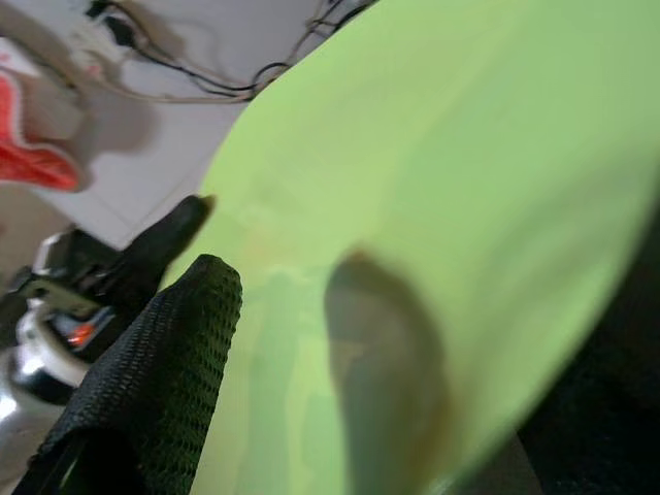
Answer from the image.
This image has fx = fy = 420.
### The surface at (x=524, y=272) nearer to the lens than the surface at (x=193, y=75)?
yes

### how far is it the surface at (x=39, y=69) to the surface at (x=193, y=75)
approximately 21.5 cm

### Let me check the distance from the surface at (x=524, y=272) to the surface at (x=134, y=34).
approximately 69.2 cm

